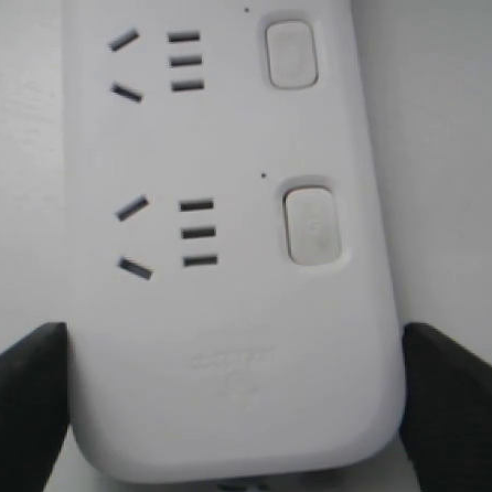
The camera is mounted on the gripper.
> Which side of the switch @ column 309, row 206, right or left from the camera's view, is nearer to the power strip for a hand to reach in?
Left.
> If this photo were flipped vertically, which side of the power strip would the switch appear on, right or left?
Right.
